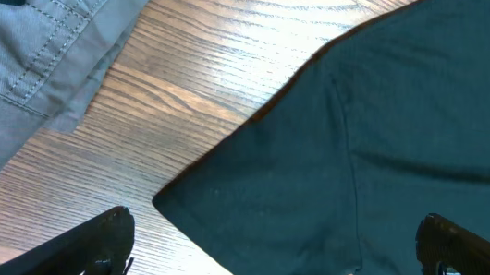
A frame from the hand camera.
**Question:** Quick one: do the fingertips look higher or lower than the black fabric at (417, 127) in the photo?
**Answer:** lower

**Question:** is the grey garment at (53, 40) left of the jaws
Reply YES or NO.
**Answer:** YES

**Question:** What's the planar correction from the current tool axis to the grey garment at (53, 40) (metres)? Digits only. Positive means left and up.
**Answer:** (0.119, 0.040)

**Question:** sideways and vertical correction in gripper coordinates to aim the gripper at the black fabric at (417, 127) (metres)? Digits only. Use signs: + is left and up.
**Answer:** (-0.135, -0.063)

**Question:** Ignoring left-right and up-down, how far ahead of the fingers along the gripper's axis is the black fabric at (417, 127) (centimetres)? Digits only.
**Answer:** 18.4

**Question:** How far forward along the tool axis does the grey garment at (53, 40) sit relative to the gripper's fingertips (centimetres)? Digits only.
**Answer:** 8.9

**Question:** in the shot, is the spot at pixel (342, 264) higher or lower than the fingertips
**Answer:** lower

